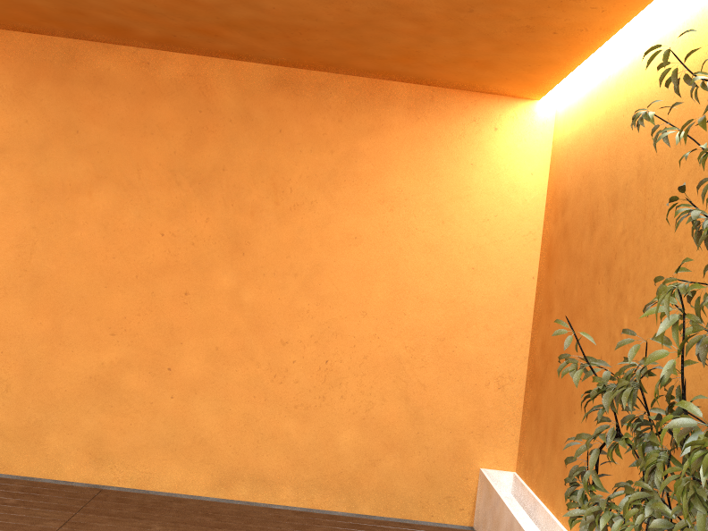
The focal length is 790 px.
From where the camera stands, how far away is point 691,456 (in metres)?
1.74

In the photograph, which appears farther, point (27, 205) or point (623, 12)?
point (27, 205)

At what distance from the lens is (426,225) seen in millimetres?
5517

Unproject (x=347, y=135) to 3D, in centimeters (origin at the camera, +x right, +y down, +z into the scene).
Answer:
(-5, -91, 552)

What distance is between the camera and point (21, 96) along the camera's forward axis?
5.48 m

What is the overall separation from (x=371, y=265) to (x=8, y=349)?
253cm

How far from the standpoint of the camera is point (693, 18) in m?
3.34

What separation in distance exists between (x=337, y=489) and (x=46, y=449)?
6.52 ft

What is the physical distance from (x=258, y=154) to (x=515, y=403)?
2484 mm

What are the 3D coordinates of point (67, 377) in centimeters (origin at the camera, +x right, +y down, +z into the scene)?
(-194, 76, 547)

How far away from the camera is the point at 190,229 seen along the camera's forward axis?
216 inches

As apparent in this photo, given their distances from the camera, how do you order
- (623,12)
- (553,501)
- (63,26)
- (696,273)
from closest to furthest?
(696,273)
(623,12)
(553,501)
(63,26)

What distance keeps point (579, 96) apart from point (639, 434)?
324 centimetres

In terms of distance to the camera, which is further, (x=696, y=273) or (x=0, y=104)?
(x=0, y=104)

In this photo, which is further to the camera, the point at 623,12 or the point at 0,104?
the point at 0,104

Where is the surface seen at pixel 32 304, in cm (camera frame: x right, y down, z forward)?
(-219, 26, 547)

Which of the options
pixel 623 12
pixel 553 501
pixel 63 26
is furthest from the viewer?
pixel 63 26

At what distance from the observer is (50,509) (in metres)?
4.81

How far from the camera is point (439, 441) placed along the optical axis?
550 centimetres

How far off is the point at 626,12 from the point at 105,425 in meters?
4.15

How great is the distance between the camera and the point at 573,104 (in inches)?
201

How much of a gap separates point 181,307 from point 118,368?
0.59 metres

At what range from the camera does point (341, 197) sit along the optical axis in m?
5.51
